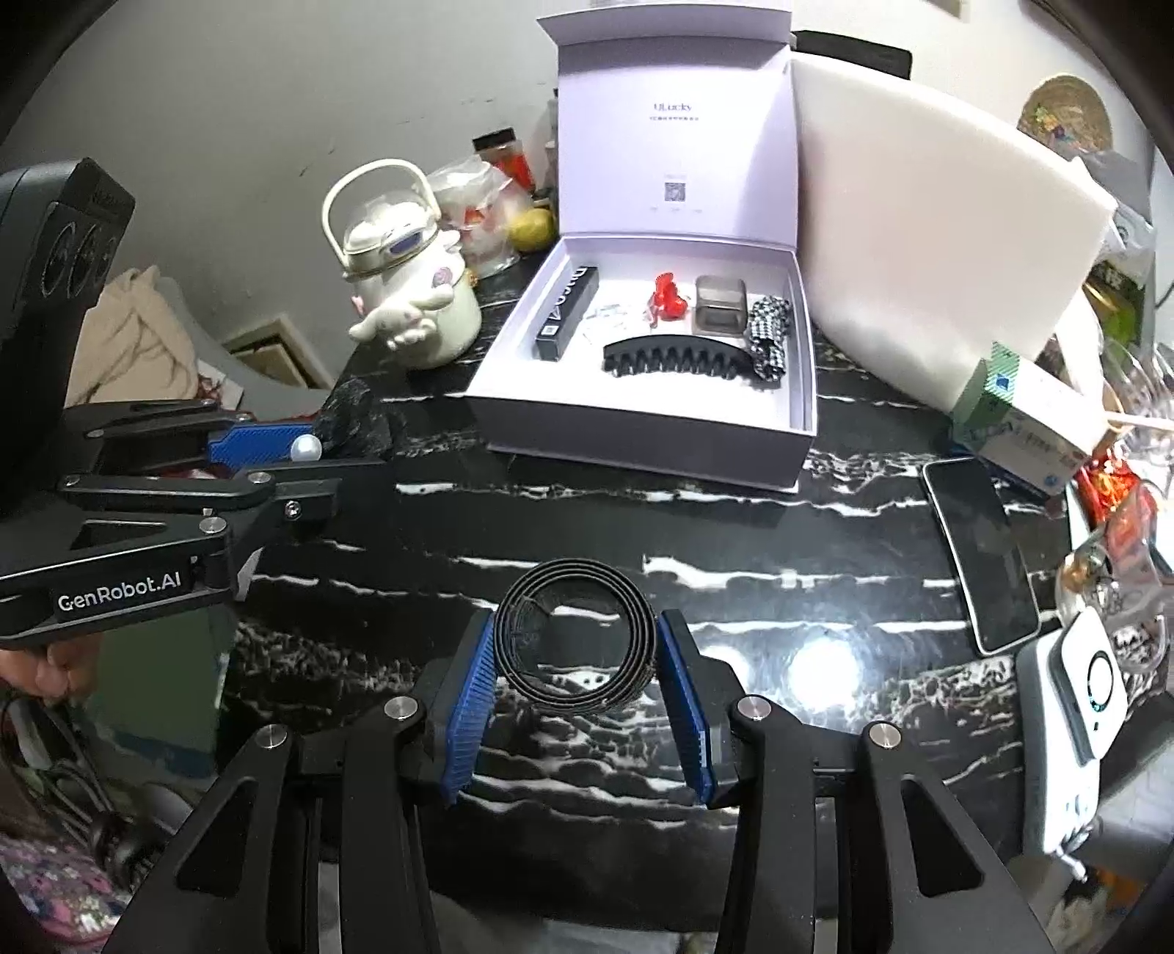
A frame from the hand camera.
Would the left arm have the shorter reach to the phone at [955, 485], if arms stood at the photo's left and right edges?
No

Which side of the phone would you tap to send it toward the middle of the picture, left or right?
Right

